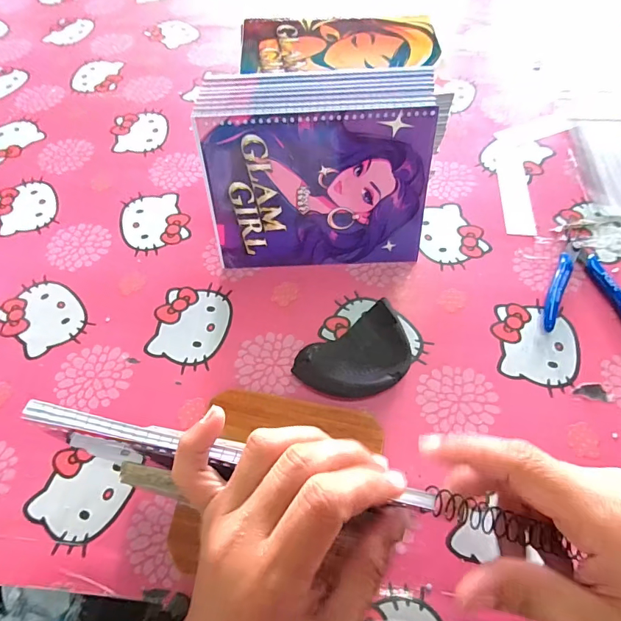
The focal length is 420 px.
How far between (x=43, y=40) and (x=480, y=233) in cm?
72.9

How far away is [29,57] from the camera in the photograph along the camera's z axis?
64.6 centimetres

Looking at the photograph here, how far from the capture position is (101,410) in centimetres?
36.0

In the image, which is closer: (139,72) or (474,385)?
(474,385)

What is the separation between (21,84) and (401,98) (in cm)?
57.7

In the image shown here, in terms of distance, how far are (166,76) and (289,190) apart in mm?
369

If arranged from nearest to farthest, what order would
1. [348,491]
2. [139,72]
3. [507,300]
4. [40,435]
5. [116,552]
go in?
[348,491] < [116,552] < [40,435] < [507,300] < [139,72]

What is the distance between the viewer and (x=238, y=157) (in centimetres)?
36.0

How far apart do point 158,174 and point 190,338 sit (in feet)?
0.754

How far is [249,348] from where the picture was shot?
1.261 ft

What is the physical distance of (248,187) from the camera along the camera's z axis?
0.378 meters

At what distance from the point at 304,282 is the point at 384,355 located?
11.1 centimetres

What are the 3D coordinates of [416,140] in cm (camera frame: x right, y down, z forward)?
(9.0, -14.4, 35.5)

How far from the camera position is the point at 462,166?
495 millimetres

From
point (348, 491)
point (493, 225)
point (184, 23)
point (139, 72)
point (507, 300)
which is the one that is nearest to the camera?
point (348, 491)

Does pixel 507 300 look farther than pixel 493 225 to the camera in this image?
No

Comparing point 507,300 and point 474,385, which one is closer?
point 474,385

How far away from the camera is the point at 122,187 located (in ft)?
1.606

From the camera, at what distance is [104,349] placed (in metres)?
0.387

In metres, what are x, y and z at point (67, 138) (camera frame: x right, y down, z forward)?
(-0.314, -0.222, 0.538)

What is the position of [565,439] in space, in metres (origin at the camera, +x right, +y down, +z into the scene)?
(0.207, 0.105, 0.339)

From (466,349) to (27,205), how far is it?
50.5 centimetres

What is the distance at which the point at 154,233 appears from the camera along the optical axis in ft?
1.493
